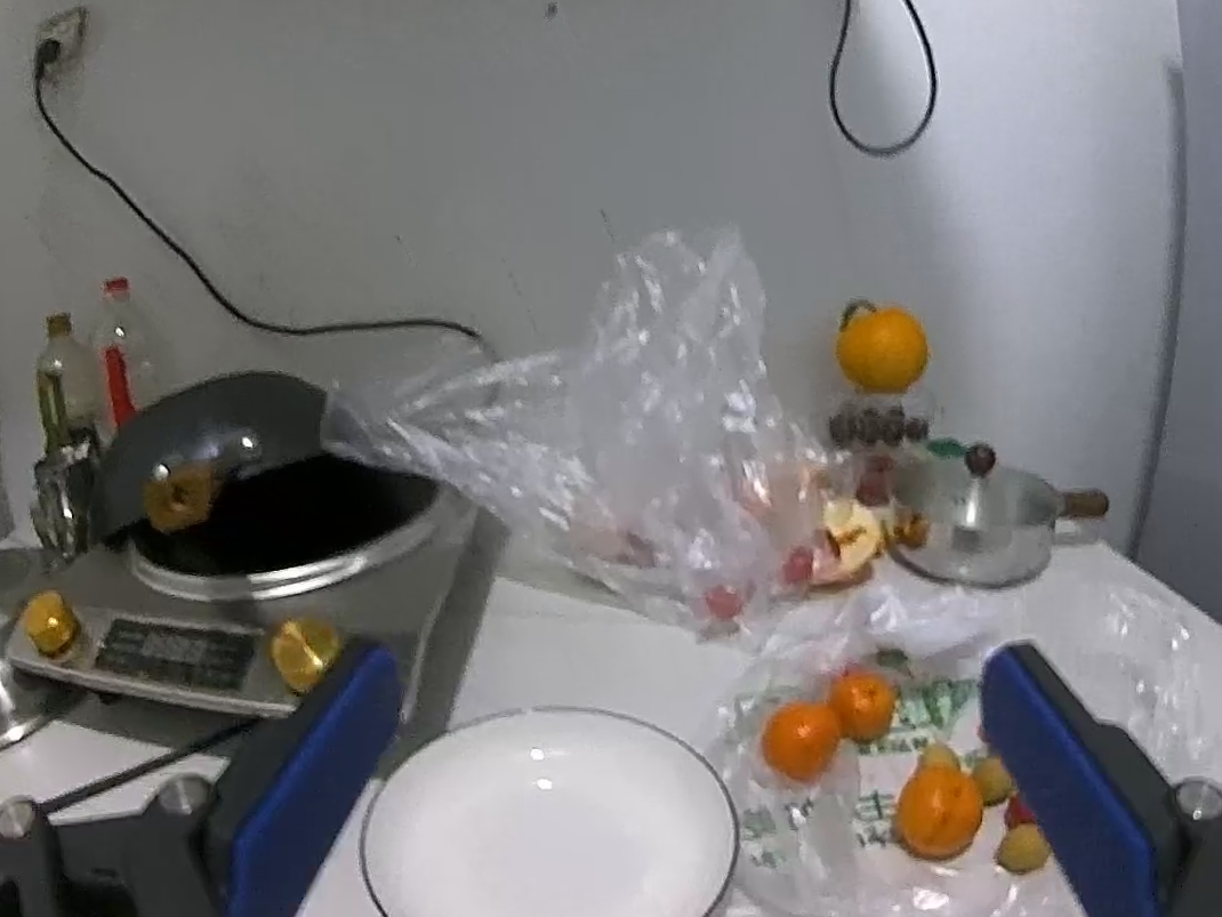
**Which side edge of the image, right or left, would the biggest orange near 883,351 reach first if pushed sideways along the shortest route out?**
right

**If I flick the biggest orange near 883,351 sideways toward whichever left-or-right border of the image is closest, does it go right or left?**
right

